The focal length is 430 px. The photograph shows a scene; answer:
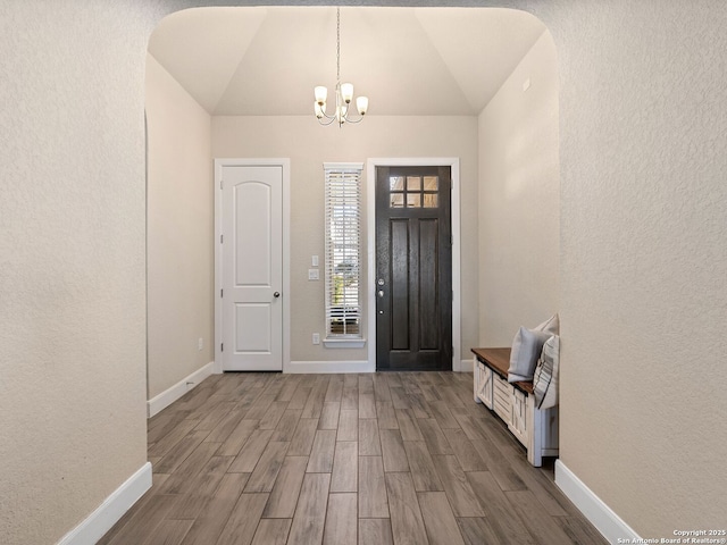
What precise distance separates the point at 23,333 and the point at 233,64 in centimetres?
358

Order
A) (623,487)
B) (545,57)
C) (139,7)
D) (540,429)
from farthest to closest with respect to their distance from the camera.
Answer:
(545,57) → (540,429) → (139,7) → (623,487)

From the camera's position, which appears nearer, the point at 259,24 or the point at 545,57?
the point at 545,57

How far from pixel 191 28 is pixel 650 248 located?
3807 mm

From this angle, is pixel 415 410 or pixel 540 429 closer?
pixel 540 429

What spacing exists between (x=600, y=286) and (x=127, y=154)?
2333mm

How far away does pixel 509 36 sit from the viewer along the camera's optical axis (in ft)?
11.6

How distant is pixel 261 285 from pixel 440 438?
273 centimetres

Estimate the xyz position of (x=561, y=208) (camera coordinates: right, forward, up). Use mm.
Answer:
(1048, 2270, 339)

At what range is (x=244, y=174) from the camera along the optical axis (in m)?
4.88

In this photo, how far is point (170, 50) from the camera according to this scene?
368 centimetres

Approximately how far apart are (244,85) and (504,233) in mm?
3053

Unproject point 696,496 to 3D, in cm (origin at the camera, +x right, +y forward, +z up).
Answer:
(107, 138, -72)

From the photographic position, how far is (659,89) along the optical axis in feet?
5.05

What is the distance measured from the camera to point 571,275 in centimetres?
217

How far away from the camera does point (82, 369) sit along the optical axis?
69.5 inches

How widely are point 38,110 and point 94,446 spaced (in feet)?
4.47

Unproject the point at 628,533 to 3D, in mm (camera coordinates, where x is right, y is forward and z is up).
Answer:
(1054, 1706, -1036)

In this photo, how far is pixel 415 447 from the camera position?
2801 mm

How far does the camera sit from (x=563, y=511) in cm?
205

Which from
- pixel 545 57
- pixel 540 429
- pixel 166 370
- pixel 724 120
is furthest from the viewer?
pixel 166 370

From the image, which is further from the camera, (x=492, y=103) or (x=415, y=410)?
(x=492, y=103)

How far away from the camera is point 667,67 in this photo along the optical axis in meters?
1.50
